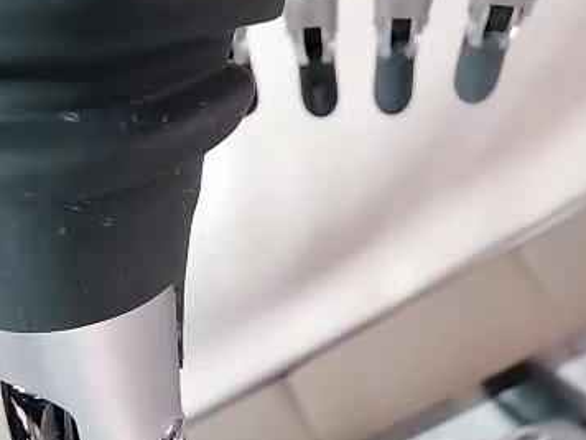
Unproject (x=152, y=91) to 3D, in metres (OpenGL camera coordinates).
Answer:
(-0.014, 0.013, -0.055)

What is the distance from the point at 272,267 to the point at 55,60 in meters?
0.249

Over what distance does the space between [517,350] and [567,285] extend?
58 millimetres

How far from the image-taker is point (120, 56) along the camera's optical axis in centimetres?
5.0

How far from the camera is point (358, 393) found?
389mm

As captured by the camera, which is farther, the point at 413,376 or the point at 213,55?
the point at 413,376

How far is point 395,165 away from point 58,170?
0.232 m

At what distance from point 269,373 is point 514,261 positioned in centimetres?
19.1

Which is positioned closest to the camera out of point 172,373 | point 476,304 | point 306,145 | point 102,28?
point 102,28

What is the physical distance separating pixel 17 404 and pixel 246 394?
14.08 inches

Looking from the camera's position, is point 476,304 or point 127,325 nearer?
point 127,325

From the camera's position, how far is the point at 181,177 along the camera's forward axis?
0.063 m

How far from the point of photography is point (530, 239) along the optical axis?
1.181 ft

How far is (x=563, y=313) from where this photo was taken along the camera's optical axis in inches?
14.25

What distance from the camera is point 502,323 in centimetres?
36.8

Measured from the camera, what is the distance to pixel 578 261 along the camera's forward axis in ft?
1.169

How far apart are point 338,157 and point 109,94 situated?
8.51 inches

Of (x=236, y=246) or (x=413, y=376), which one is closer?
(x=236, y=246)

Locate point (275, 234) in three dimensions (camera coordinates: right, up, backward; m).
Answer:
(-0.009, -0.008, -0.279)

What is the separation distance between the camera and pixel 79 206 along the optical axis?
0.054 metres

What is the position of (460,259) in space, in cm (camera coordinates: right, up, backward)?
(10.7, -2.5, -32.6)

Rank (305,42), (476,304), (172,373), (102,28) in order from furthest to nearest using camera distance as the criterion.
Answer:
(476,304), (305,42), (172,373), (102,28)

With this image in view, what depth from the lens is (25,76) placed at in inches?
1.87
